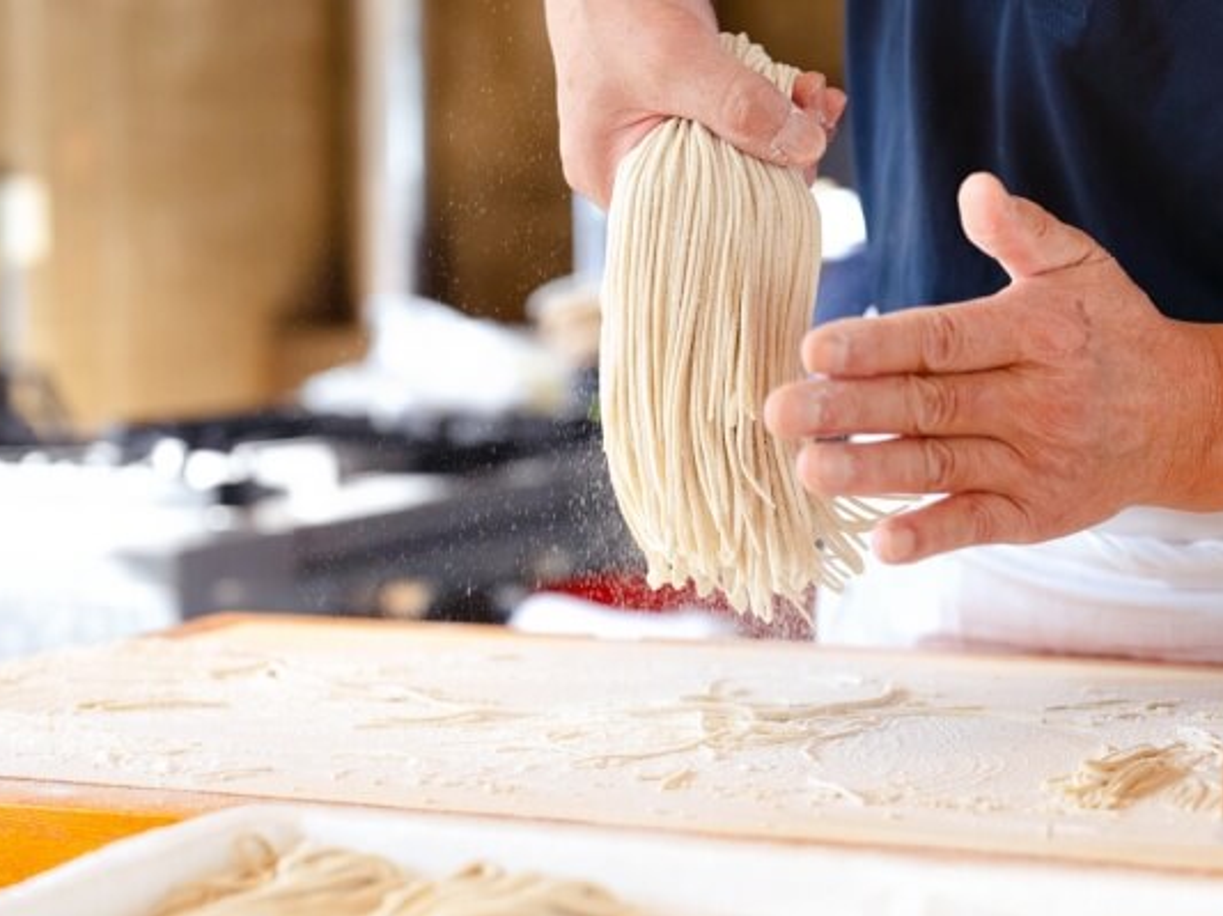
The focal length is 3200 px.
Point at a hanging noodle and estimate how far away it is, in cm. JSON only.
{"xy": [714, 366], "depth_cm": 136.4}
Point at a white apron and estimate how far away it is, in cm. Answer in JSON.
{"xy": [1210, 598], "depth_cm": 152.5}
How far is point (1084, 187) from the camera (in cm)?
151.5
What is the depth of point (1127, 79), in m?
1.487
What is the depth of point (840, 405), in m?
1.236
